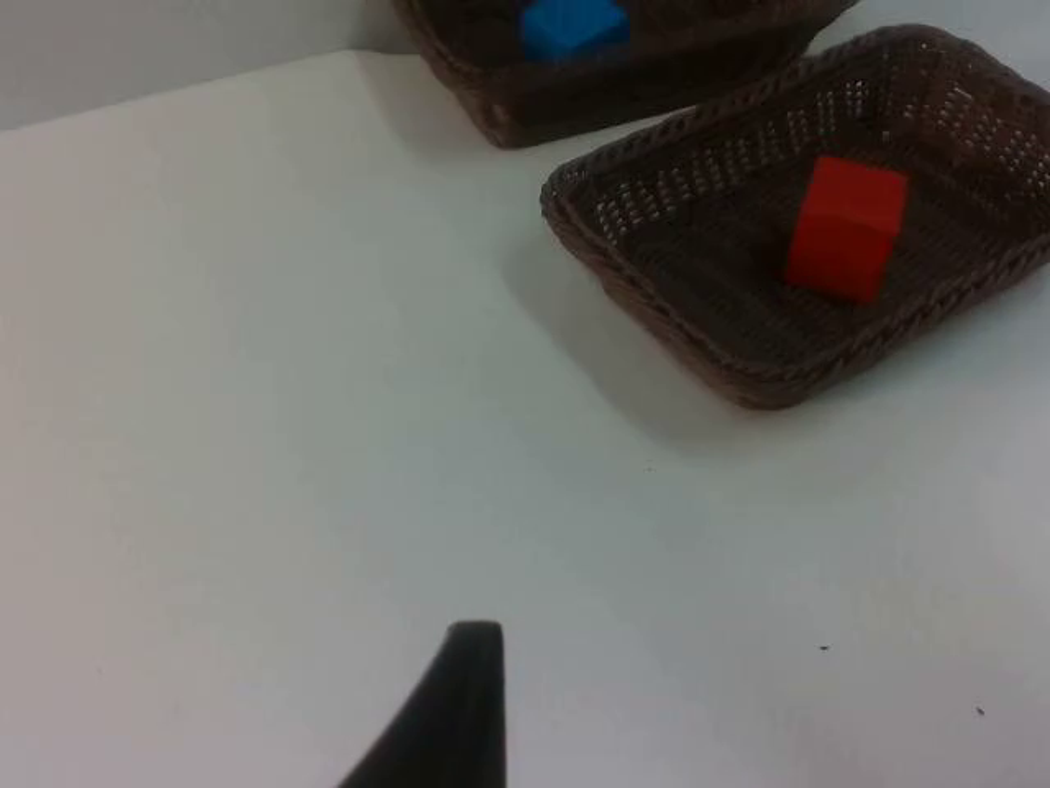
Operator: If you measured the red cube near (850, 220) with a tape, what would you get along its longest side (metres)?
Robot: 0.069 m.
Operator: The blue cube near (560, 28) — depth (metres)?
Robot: 0.630 m.
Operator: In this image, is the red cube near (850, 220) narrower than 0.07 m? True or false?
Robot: True.
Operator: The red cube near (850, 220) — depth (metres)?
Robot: 0.508 m.
